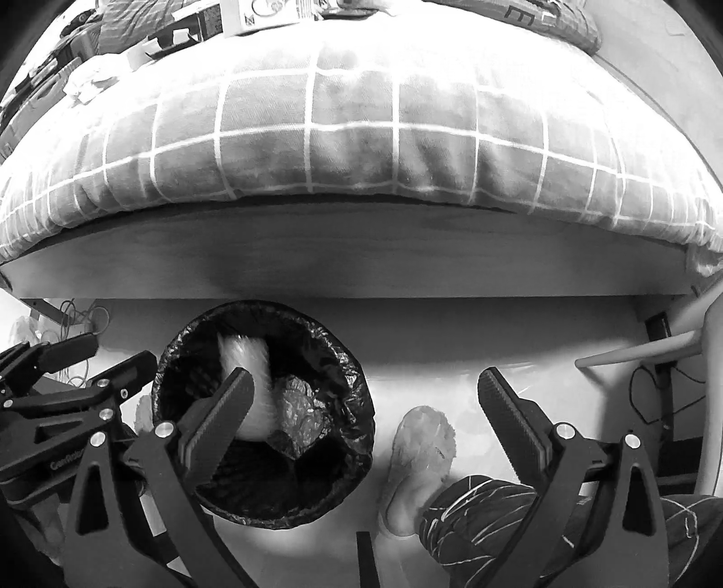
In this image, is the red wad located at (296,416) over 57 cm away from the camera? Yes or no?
no

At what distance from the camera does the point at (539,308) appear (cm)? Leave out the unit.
62.6

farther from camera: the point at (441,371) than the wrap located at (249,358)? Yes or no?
yes

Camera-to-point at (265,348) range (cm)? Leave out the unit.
39.4

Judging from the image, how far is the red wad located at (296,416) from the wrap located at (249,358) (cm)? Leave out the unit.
15.2

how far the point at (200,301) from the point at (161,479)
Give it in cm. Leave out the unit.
64.7

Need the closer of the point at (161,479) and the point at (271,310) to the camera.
point at (161,479)

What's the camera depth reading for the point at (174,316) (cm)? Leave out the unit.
56.7

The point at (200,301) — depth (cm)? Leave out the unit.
58.5

